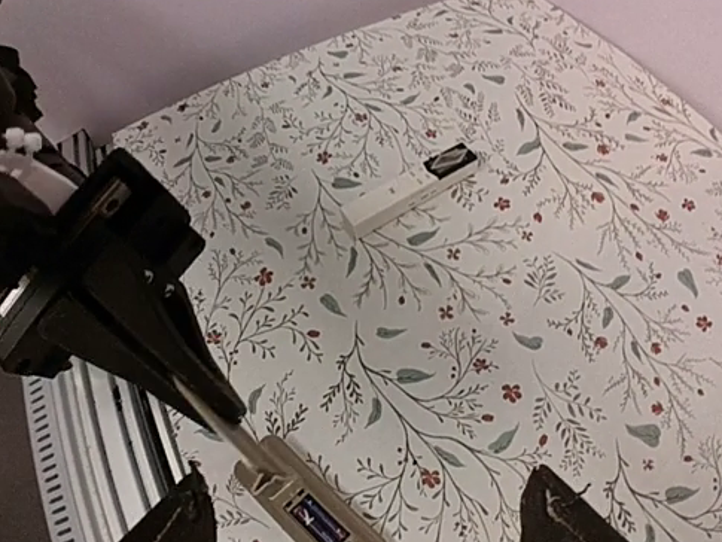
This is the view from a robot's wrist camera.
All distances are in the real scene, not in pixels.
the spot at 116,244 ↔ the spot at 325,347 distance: 11.4 inches
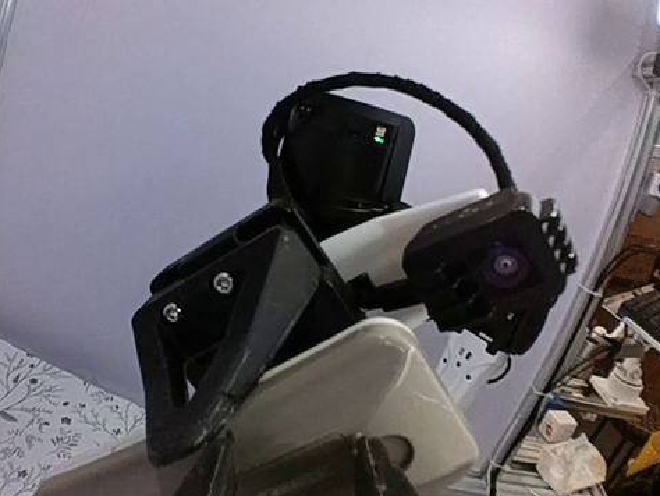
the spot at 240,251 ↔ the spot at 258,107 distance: 20.6 inches
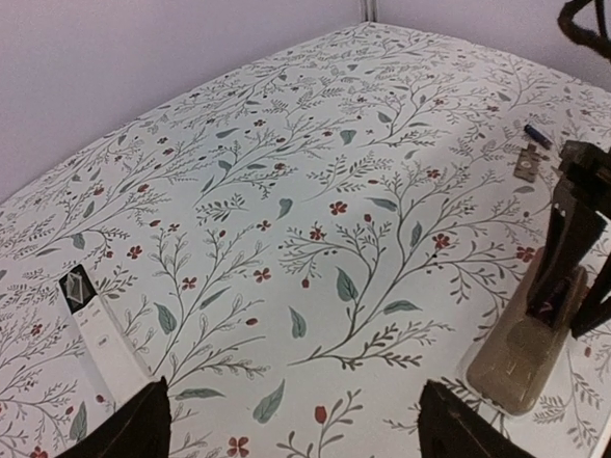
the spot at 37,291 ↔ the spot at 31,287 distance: 0.6 inches
